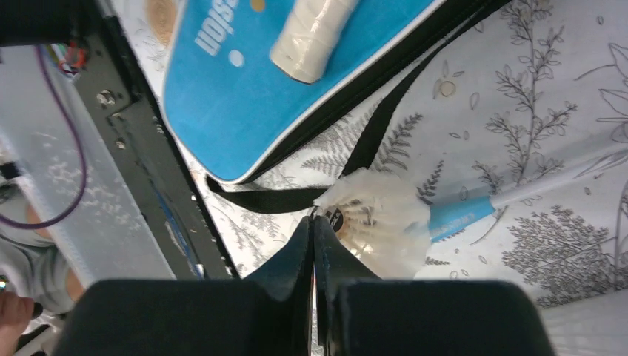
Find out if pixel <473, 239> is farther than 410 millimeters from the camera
No
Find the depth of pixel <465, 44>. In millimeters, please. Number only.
149
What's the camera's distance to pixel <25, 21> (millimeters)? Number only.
251
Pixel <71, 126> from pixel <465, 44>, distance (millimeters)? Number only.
447
